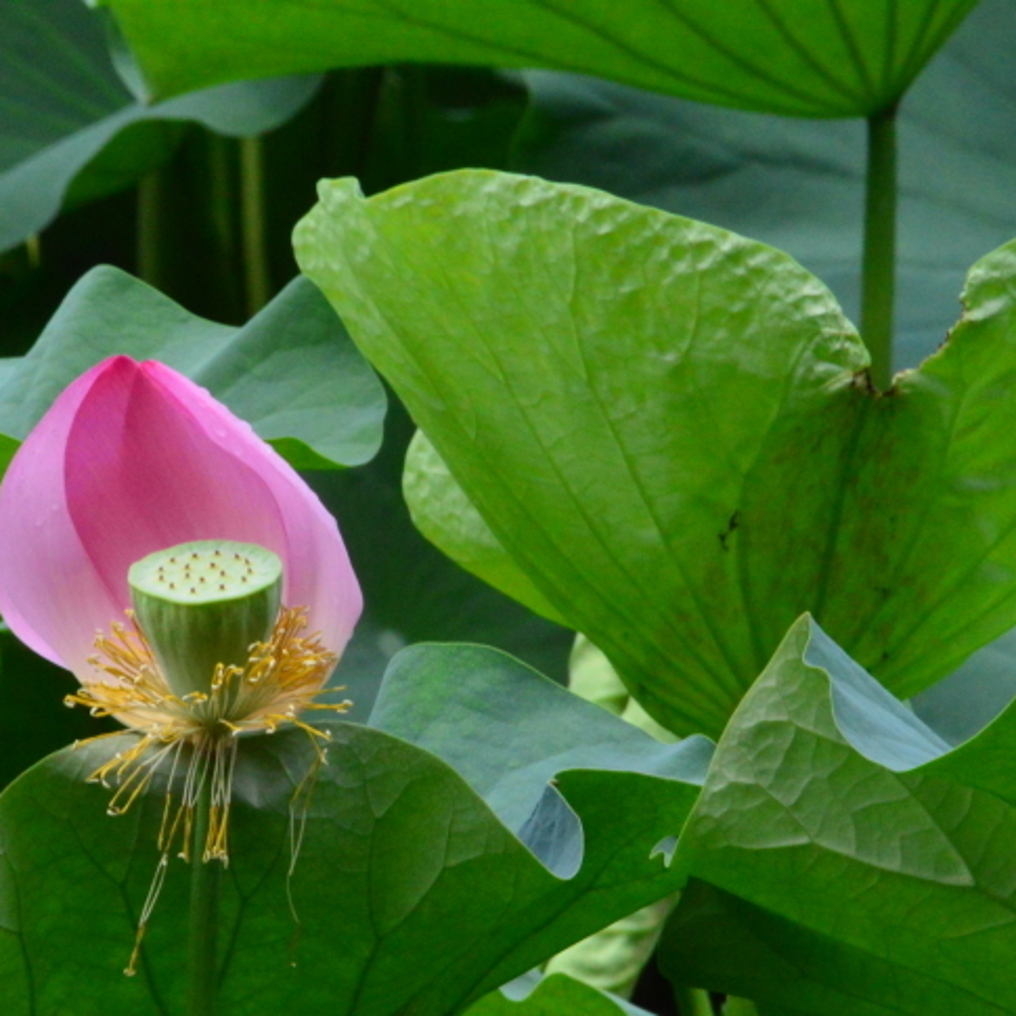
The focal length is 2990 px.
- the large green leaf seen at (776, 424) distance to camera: 34 inches
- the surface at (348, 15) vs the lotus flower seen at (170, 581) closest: the lotus flower seen at (170, 581)
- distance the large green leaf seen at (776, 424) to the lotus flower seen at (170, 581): 8 inches
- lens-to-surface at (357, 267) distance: 34 inches
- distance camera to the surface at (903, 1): 38 inches
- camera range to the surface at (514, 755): 35 inches
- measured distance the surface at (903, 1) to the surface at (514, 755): 11 inches
